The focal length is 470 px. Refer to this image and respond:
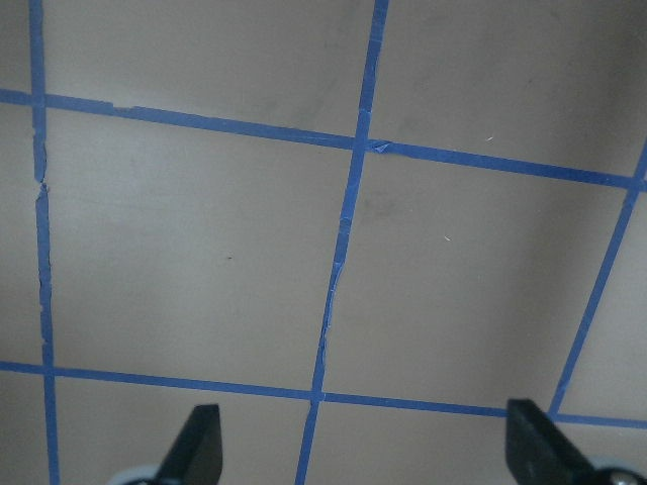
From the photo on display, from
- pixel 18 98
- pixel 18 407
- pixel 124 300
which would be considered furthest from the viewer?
pixel 18 407

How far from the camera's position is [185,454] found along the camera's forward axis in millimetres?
116

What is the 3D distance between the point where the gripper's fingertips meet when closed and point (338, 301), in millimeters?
251

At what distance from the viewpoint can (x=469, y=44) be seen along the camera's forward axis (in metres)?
0.348

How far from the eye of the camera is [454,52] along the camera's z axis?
34.9 centimetres

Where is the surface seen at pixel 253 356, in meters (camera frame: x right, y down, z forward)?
(-0.065, 0.102, 0.426)

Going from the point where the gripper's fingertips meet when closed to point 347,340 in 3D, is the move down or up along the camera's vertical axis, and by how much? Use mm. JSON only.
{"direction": "down", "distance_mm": 29}

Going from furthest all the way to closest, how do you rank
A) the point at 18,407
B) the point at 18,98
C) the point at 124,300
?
1. the point at 18,407
2. the point at 124,300
3. the point at 18,98

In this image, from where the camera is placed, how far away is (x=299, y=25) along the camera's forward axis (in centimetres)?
33.9

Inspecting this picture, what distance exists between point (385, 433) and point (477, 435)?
0.093 meters

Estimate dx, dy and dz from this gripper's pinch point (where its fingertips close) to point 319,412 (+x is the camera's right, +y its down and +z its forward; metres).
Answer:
(-0.017, 0.104, 0.288)

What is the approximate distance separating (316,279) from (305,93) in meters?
0.153

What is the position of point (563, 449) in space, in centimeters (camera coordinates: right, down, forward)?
(5.9, 5.0, 11.5)

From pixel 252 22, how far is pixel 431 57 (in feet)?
0.438

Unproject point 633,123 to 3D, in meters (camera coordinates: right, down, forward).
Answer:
(0.246, -0.096, 0.373)

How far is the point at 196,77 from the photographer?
0.346 meters

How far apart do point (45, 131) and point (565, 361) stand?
19.23 inches

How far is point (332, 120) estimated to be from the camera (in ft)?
1.185

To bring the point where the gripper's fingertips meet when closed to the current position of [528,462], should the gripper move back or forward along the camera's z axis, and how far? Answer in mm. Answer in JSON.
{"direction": "back", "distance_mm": 32}

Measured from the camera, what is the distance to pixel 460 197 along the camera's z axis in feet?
1.267

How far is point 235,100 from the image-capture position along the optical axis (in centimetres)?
35.3

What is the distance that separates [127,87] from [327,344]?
0.871 feet

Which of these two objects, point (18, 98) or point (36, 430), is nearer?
point (18, 98)

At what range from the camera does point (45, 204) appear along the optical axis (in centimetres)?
37.1

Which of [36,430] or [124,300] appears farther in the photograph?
[36,430]

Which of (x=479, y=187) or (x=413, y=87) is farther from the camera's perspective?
(x=479, y=187)

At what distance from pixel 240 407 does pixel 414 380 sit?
167 millimetres
